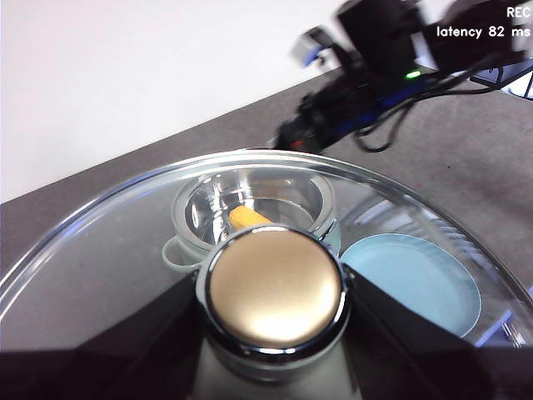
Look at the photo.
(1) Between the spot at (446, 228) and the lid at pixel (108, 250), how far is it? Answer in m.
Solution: approx 0.160 m
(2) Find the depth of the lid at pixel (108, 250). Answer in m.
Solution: The lid at pixel (108, 250) sits about 0.179 m away.
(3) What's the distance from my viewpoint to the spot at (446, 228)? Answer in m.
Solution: Its depth is about 0.179 m.
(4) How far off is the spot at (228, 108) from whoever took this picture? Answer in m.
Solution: The depth is 1.040 m.
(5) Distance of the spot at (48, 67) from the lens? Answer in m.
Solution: I'd estimate 0.745 m.
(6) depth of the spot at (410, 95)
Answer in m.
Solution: Maybe 0.401 m.
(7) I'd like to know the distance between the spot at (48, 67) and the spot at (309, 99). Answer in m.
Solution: Around 0.582 m.
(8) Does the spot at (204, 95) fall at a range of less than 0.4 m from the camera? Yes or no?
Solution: no
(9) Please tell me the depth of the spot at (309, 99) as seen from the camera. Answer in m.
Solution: Roughly 0.454 m.
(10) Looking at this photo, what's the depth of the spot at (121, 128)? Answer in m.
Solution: I'd say 0.898 m.
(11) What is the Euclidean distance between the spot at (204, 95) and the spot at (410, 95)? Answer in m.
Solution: Around 0.680 m, point to point.
